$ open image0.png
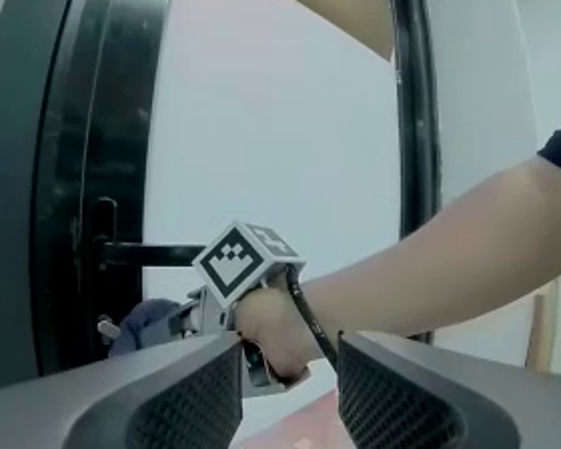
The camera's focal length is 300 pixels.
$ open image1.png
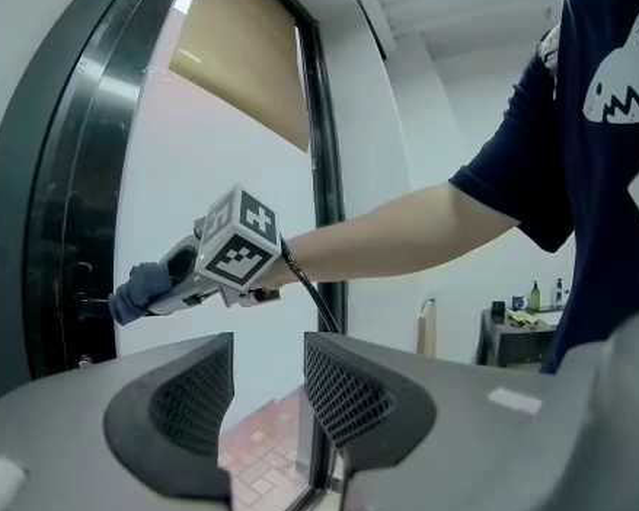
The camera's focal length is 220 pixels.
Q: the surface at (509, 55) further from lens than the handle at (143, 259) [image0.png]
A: yes
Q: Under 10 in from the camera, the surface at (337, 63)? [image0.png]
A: no
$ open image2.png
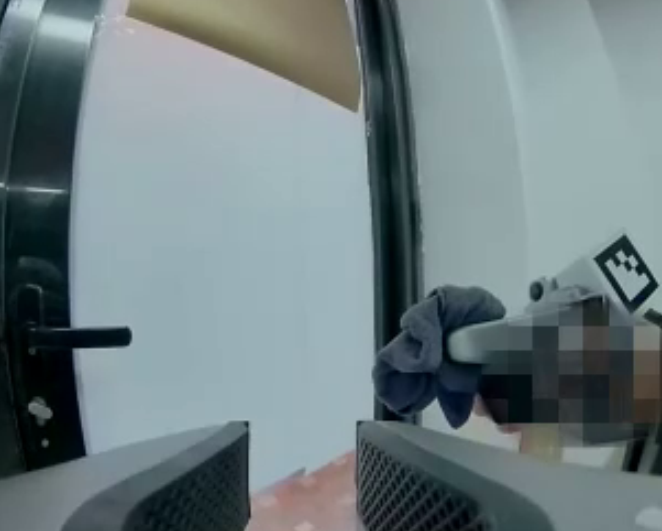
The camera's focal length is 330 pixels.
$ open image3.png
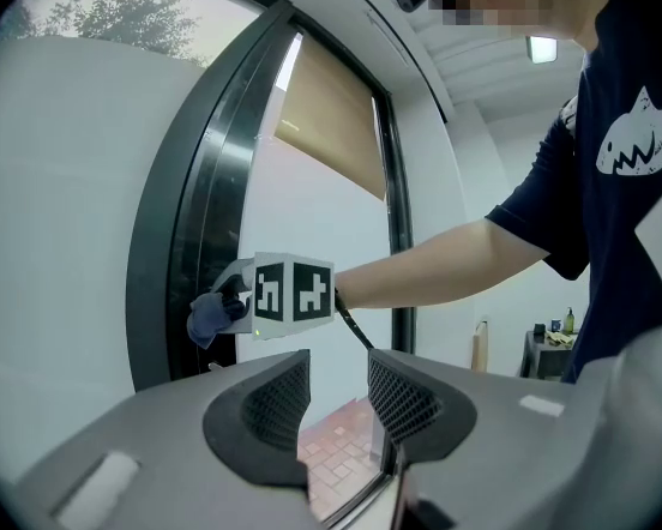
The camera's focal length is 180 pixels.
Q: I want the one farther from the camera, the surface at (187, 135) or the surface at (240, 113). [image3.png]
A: the surface at (240, 113)
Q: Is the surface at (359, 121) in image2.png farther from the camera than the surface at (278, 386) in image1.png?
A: yes
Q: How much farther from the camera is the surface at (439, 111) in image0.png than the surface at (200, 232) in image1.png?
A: 21.9 in
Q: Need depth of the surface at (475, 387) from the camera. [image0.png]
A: 2.6 in
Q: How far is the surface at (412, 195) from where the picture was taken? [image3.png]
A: 33.9 in
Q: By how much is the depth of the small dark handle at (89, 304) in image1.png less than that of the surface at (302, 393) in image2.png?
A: 17.9 in
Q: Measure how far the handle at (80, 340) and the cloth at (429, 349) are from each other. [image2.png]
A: 14.5 in
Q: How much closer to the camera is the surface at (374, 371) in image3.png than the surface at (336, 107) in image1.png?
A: 30.5 in
